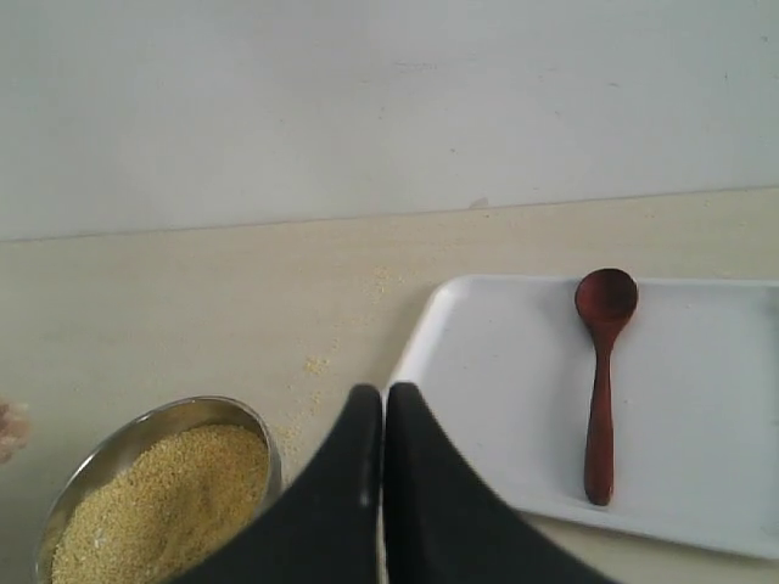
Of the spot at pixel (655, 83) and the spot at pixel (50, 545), the spot at pixel (50, 545) is lower.
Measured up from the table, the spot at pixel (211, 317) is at 0.0 cm.
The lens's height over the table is 31.2 cm.
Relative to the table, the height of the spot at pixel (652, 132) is 6.4 cm.
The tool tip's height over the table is 22.2 cm.
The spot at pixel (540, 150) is 5.9 cm above the table.
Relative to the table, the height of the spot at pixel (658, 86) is 10.4 cm.
